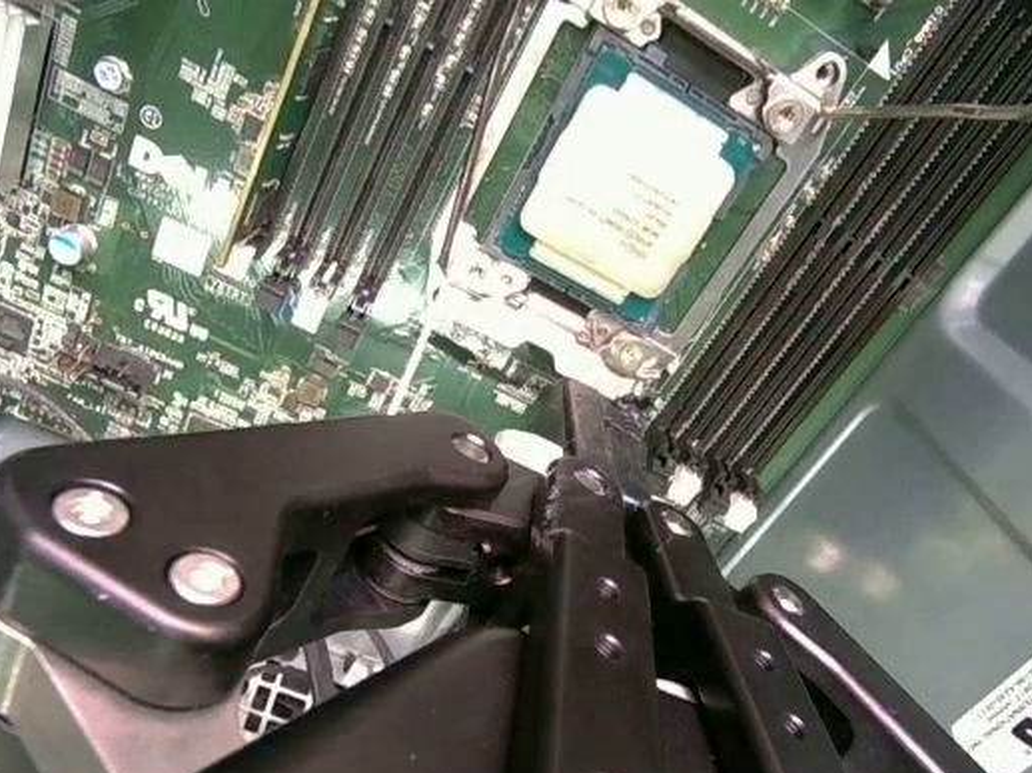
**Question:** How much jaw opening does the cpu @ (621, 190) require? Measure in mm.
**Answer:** 43mm

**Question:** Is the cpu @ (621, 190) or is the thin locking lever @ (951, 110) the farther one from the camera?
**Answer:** The cpu

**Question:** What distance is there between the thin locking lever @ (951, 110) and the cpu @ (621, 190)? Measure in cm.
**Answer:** 7cm

